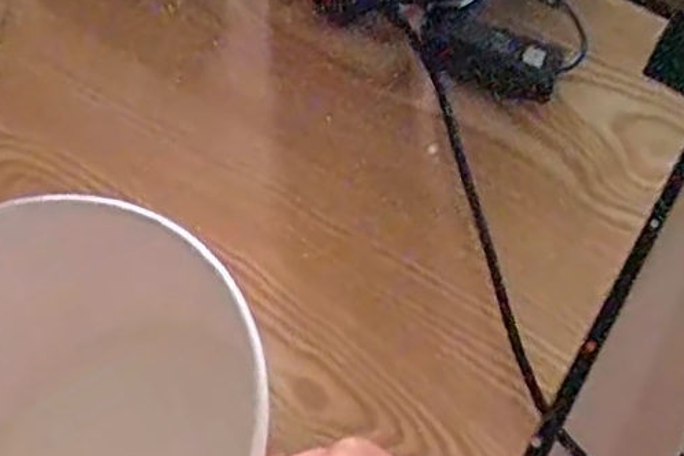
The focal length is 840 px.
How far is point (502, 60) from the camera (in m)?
0.462
